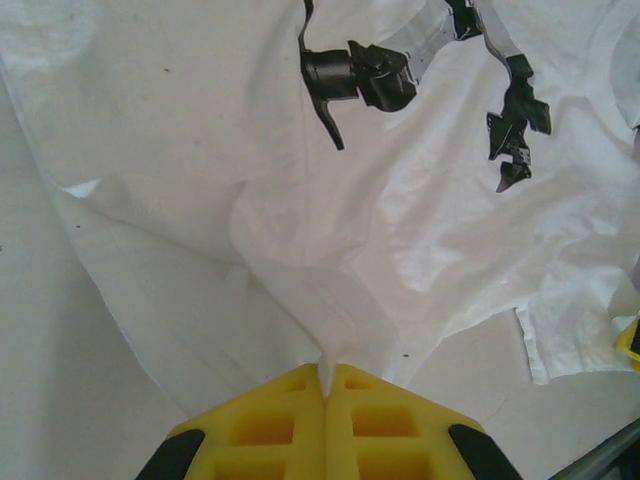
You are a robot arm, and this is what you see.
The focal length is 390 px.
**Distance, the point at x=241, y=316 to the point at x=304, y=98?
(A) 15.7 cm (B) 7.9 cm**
A

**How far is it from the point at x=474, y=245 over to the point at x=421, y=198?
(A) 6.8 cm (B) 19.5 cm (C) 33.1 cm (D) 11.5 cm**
A

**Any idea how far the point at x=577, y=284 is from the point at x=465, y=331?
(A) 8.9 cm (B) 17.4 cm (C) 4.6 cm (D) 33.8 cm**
B

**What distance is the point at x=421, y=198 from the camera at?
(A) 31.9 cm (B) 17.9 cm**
A

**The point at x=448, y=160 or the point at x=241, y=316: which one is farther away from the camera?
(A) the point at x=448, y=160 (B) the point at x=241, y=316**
A

